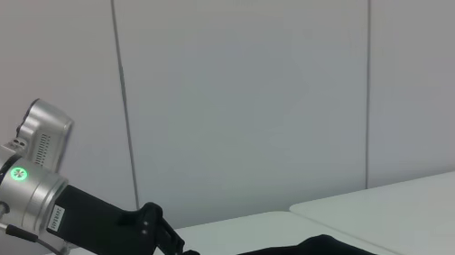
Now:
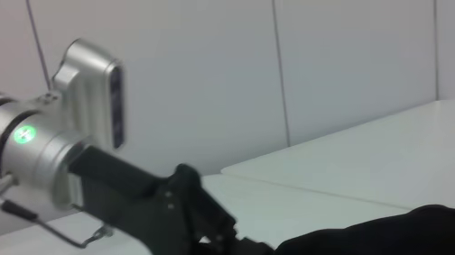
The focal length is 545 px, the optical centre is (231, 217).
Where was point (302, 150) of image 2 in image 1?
[381, 195]
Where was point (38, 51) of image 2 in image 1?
[119, 67]
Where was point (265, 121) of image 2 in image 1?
[344, 158]
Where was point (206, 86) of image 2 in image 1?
[285, 117]
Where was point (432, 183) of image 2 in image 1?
out of view
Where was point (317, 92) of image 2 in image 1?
[405, 132]
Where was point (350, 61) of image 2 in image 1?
[446, 103]
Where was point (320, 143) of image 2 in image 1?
[401, 189]
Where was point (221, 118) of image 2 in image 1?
[297, 151]
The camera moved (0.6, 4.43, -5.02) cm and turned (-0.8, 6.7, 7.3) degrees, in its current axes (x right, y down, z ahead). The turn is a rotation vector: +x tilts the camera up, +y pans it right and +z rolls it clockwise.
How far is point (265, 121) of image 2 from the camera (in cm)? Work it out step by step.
Same point in image 1: (344, 158)
Lens distortion: small
Without the rotation = (344, 158) rotated by (0.8, -6.7, -7.3) degrees = (270, 142)
Shift in y = 142 − 121 = 21 px
Pixels from centre = 142 − 217 = -75 px
Depth = (focal length × move down − pixels from centre × move ahead) / shift = (545 × 4.43 − (-75) × (-5.02)) / 21 = (2414.35 − 376.5) / 21 = 2037.85 / 21 = 97.0 cm
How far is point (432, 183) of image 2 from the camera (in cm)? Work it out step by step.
Same point in image 1: out of view, so can't triangulate
Depth by eye ≈ 65.1 cm
